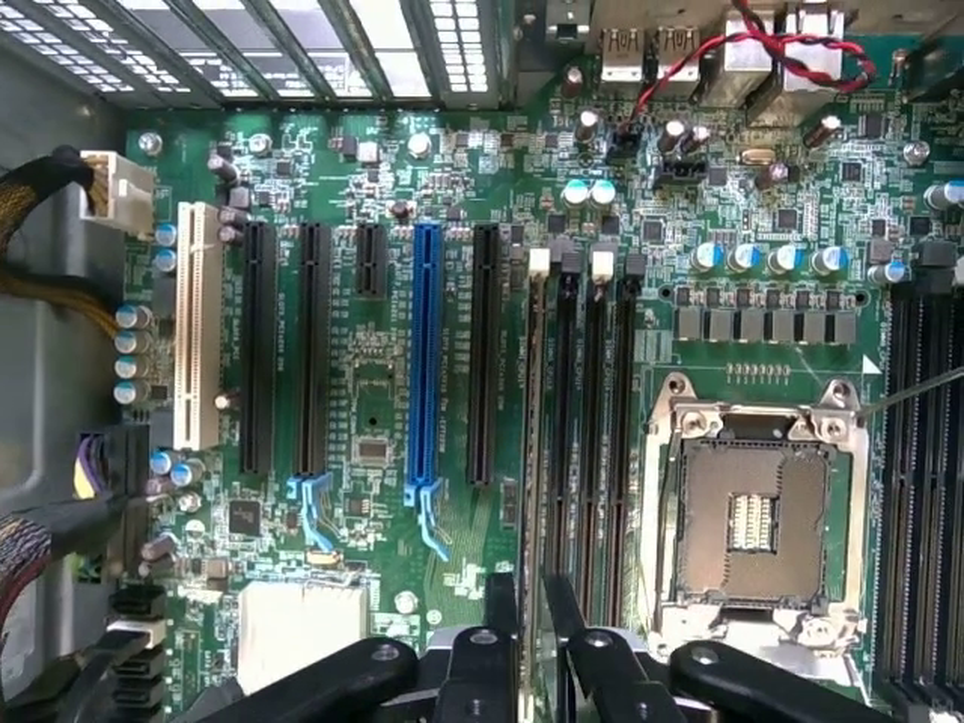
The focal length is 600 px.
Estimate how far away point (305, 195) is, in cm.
21.6
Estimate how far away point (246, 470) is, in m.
0.209
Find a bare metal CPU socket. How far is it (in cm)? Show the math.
Location: (750, 496)
Opposite edges: (749, 604), (756, 442)
Size in the image = sqrt((756 - 749)**2 + (604 - 442)**2) = 162 px
Real size ~ 5.8 cm
Depth = focal length * real size / size in the image = 600 * 5.8 / 162 = 21.5 cm
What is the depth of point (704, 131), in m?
0.195
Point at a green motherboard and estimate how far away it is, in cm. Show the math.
Location: (336, 169)
Opposite edges: (534, 102), (587, 618)
Size in the image = sqrt((587 - 534)**2 + (618 - 102)**2) = 519 px
Real size ~ 18.5 cm
Depth = focal length * real size / size in the image = 600 * 18.5 / 519 = 21.4 cm
